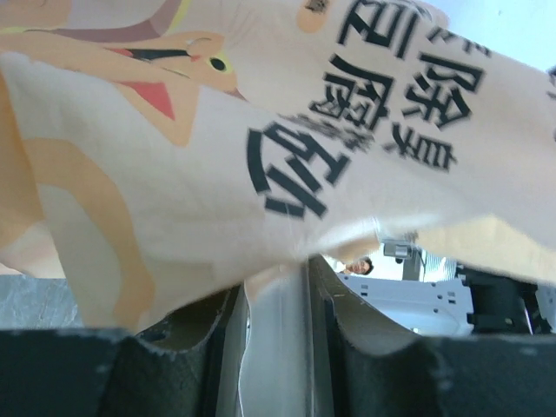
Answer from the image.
Prompt: Compute the depth of the spot at pixel [546, 171] in camera coordinates. Tell me briefly.
Response: About 128 millimetres.

Prompt: Does the spot at pixel [555, 49] fall at a range of less than 700 millimetres from the camera?
Response: Yes.

Prompt: hey which is further back, the spot at pixel [217, 304] or the spot at pixel [118, 140]
Tell me briefly.
Response: The spot at pixel [118, 140] is the farther one.

Prompt: I'm trying to figure out how much farther back the spot at pixel [529, 137] is than the spot at pixel [379, 320]. Any idea? Tell me briefly.
Response: The spot at pixel [529, 137] is 50 millimetres farther back.

Prompt: Any idea how far the spot at pixel [217, 304] is from the spot at pixel [118, 140]? Tell me briefly.
Response: roughly 66 millimetres

Prompt: Find the distance between the spot at pixel [344, 356] and the camera. Tell me briefly.
Response: Estimated at 61 millimetres.

